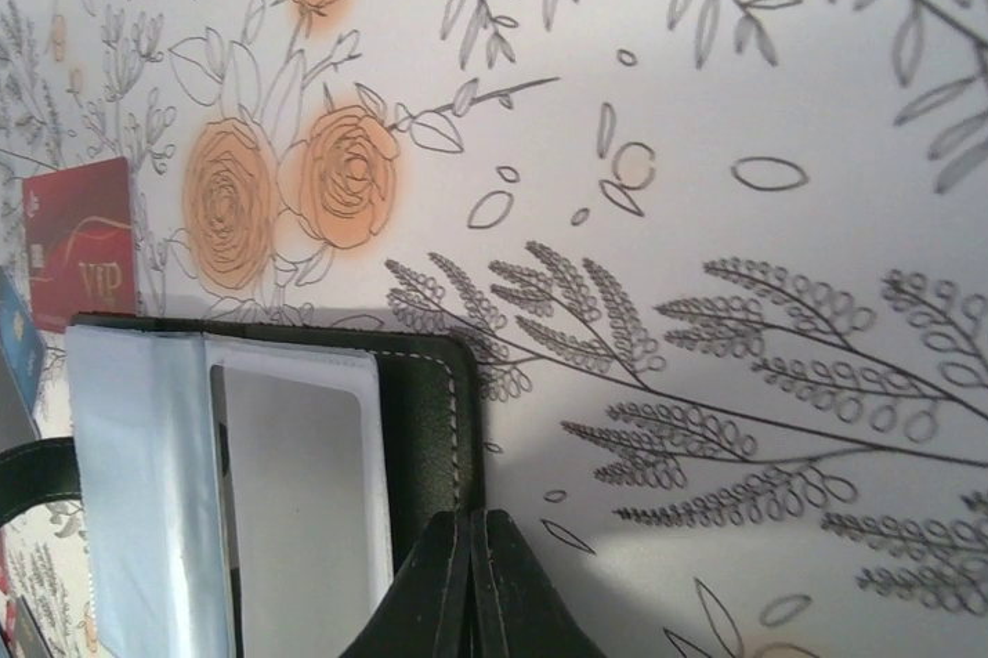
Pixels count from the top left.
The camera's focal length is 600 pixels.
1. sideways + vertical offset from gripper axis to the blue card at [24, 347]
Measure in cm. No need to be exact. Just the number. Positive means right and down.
[-18, 3]
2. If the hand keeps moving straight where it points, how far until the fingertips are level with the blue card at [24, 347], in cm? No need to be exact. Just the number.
13
